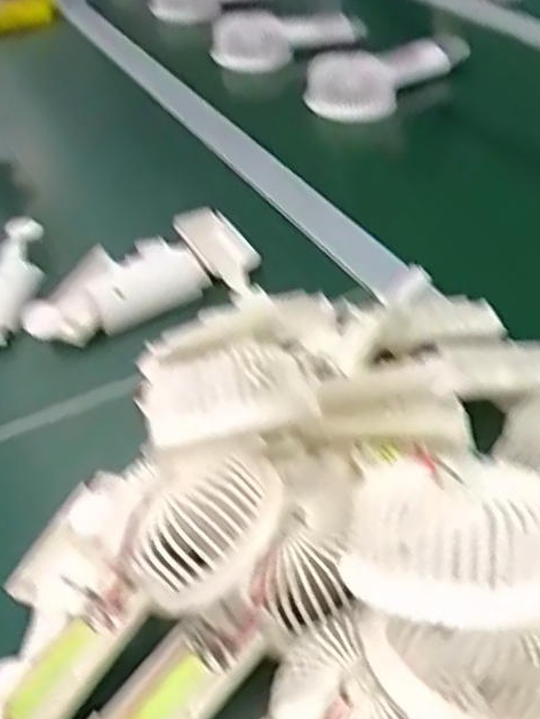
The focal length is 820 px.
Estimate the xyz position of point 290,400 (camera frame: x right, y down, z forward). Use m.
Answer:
(0.010, 0.021, 0.420)

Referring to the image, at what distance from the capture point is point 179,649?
0.375 metres

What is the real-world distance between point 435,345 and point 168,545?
0.227m

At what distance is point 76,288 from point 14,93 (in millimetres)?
440

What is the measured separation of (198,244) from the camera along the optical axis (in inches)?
25.40

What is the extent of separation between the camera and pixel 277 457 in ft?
1.522

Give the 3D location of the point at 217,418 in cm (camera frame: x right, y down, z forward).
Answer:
(-2.5, 2.9, 39.5)

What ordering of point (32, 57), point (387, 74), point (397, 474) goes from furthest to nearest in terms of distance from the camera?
point (32, 57), point (387, 74), point (397, 474)

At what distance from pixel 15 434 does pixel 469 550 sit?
342 millimetres

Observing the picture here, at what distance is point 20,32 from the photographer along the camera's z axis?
958 mm

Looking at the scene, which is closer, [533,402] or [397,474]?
[397,474]

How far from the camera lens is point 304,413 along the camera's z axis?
16.75 inches

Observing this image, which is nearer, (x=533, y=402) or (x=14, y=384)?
(x=533, y=402)

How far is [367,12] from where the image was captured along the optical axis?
5.014ft

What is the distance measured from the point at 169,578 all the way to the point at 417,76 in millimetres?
694

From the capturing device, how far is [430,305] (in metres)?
0.555

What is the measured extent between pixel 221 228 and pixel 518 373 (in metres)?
0.269

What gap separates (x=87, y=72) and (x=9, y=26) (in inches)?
4.22

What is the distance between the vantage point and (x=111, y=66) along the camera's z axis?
104.4cm

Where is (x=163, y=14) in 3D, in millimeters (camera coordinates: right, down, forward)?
(-158, -512, 1246)

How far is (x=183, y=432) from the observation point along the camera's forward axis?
15.64 inches

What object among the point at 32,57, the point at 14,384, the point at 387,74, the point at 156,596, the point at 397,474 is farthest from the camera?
the point at 32,57

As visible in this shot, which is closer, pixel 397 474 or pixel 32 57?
pixel 397 474
